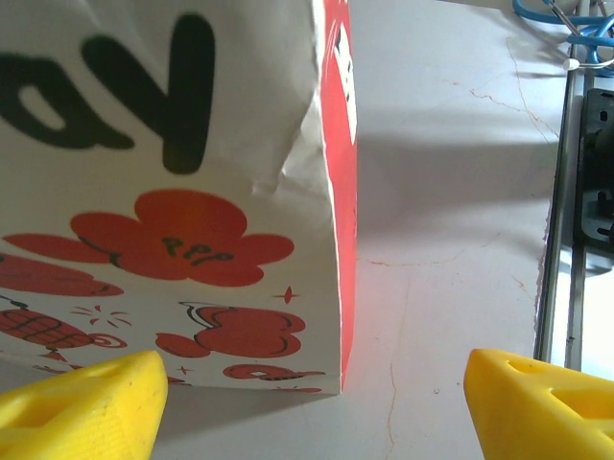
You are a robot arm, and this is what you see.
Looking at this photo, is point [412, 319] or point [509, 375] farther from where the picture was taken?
point [412, 319]
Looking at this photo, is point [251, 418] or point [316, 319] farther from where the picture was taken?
point [251, 418]
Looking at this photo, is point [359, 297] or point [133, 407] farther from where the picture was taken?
point [359, 297]
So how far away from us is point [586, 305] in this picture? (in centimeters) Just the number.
27.3
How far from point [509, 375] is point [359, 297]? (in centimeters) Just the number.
21.2
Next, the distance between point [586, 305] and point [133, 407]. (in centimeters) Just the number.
30.9
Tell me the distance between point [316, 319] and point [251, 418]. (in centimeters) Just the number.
16.1
